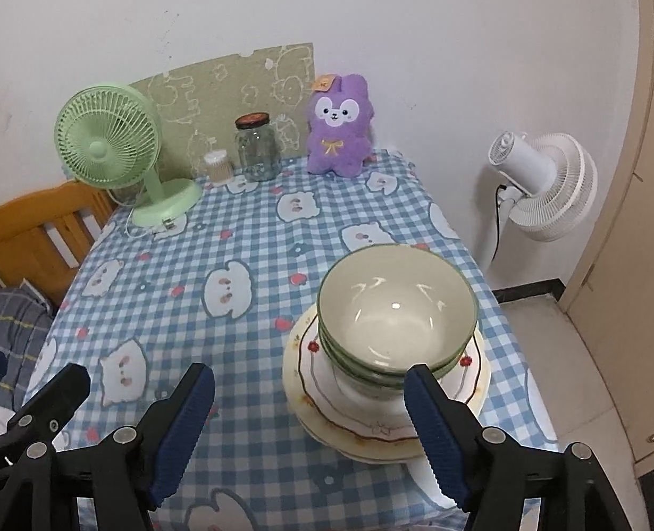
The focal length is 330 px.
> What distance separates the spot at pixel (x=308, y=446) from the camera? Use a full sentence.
The estimated depth of the spot at pixel (x=308, y=446) from the camera is 11.4 in.
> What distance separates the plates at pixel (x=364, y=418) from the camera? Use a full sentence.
The estimated depth of the plates at pixel (x=364, y=418) from the camera is 10.3 in.
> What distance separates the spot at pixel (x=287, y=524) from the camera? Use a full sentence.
The estimated depth of the spot at pixel (x=287, y=524) from the camera is 9.0 in.
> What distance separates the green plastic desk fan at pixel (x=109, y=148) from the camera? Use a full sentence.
The estimated depth of the green plastic desk fan at pixel (x=109, y=148) from the camera is 17.5 in.
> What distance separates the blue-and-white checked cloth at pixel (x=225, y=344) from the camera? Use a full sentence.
The estimated depth of the blue-and-white checked cloth at pixel (x=225, y=344) from the camera is 15.2 in.
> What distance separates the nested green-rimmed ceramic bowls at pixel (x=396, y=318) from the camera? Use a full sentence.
The estimated depth of the nested green-rimmed ceramic bowls at pixel (x=396, y=318) from the camera is 11.3 in.
